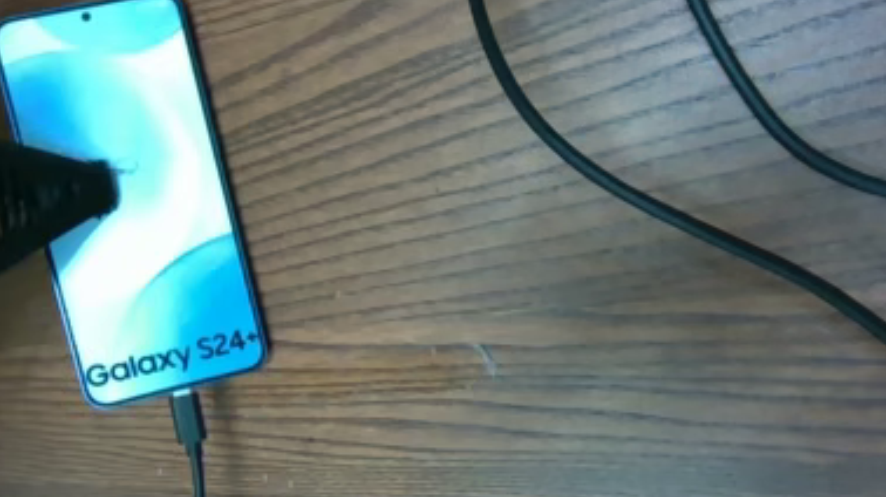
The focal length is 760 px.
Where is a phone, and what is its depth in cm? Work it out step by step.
Pixel: (97, 59)
Edge pixels: (82, 6), (182, 387)
Size in the image = √((182 - 82)² + (387 - 6)²) = 394 px
Actual size ≈ 15.9 cm
Depth = focal length × actual size / size in the image = 760 × 15.9 / 394 = 30.7 cm
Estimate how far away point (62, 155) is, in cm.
30.5
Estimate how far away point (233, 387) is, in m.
0.335
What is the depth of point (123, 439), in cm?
36.9
